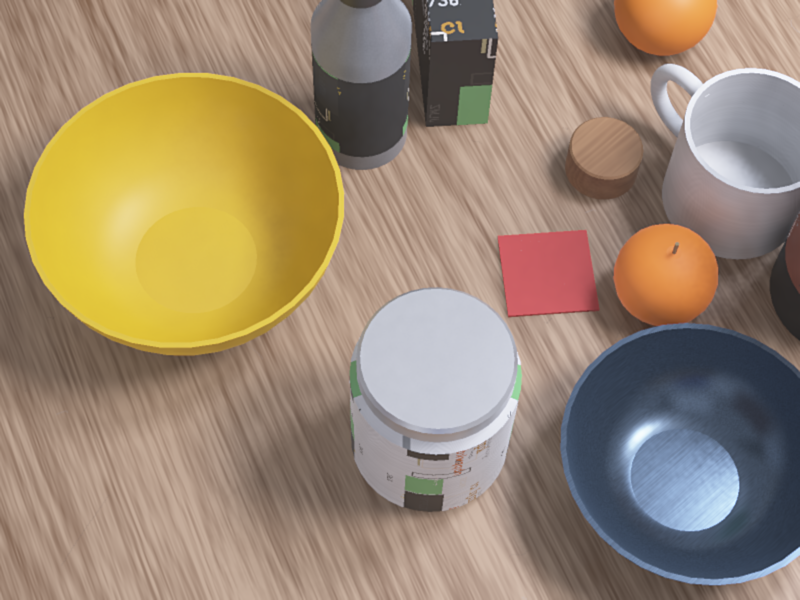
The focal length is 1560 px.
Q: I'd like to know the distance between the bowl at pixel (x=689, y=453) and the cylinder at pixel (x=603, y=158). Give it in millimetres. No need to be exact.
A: Estimated: 188 millimeters.
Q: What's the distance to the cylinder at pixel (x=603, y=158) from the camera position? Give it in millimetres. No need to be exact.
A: It's about 945 millimeters away.
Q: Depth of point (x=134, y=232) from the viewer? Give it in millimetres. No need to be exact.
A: 938 millimeters or so.
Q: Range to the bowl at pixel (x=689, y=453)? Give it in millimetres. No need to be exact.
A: Estimated at 882 millimeters.
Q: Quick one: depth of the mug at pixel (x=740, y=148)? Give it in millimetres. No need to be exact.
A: The mug at pixel (x=740, y=148) sits about 976 millimeters away.
